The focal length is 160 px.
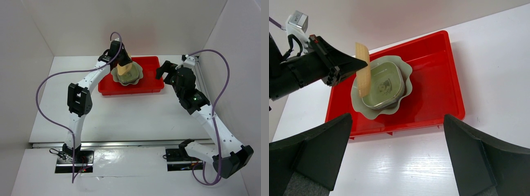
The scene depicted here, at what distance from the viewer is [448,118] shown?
134 millimetres

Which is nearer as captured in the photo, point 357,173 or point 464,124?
point 464,124

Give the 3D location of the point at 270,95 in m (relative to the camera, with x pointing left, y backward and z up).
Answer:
(0.225, -0.268, 0.003)

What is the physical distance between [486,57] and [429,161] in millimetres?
348

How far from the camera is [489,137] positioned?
0.291 ft

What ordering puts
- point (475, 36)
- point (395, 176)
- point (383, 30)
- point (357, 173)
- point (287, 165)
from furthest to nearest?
point (383, 30)
point (475, 36)
point (357, 173)
point (395, 176)
point (287, 165)

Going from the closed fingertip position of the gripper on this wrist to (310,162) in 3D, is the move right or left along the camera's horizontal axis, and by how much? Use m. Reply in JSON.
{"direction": "left", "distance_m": 0.044}

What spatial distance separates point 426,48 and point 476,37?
0.168 m

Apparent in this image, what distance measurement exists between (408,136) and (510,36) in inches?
16.99

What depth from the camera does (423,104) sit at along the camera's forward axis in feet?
1.630

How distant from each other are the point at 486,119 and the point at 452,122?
0.341 metres

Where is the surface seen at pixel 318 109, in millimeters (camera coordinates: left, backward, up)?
(363, -680, -56)

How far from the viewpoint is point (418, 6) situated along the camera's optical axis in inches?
20.24

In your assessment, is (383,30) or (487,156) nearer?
(487,156)

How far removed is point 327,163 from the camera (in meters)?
0.103

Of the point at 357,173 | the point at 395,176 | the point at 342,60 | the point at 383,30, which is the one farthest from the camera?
the point at 383,30

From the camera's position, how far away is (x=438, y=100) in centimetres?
48.0

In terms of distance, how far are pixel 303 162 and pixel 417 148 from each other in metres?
0.398

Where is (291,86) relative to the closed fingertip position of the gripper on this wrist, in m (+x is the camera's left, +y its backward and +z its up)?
(0.197, -0.139, 0.038)

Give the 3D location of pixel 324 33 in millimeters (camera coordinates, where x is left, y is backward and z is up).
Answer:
(308, -622, 249)

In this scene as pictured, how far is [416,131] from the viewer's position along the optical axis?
0.472 meters

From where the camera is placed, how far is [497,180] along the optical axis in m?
0.065

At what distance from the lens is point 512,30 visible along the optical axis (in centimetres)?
48.4

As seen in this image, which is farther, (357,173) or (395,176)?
(357,173)

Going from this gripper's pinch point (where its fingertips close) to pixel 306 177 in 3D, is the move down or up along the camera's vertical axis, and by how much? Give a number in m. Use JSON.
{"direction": "down", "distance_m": 0.023}

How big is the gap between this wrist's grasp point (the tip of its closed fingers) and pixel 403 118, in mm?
358

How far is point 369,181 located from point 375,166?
4.4 centimetres
